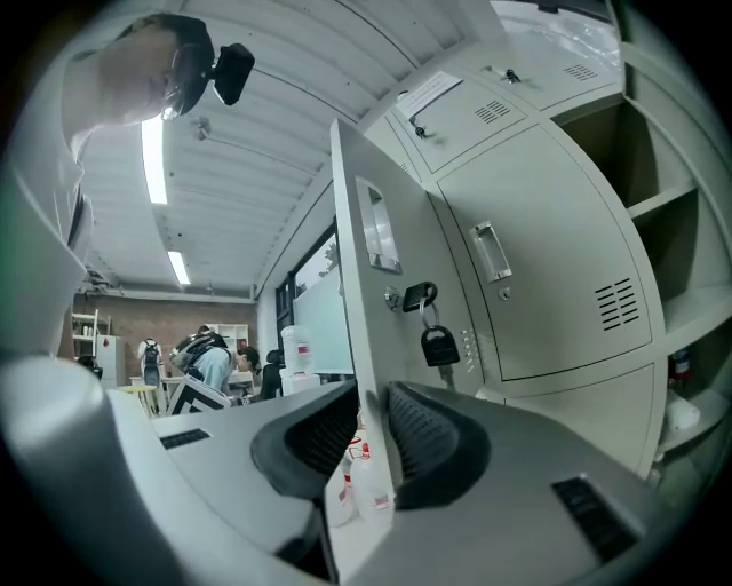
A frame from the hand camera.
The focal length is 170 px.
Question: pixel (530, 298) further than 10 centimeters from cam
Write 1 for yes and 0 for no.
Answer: 1

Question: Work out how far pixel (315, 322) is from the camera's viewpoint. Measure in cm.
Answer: 243.5 centimeters.

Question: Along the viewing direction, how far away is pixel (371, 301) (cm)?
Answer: 12.3 centimeters.

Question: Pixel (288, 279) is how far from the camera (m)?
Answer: 3.338 meters.

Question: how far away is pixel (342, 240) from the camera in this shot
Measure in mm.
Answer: 130 millimeters.

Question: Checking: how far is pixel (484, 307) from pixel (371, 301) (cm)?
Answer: 22.3 centimeters.

